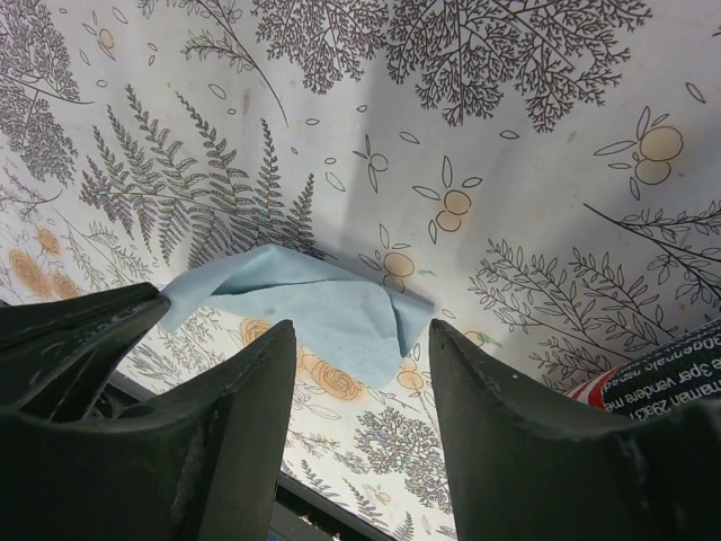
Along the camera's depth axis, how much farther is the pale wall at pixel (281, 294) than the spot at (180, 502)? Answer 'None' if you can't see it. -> None
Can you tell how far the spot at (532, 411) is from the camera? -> 73 mm
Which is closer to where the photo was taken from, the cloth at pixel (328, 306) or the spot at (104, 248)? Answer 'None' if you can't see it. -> the cloth at pixel (328, 306)
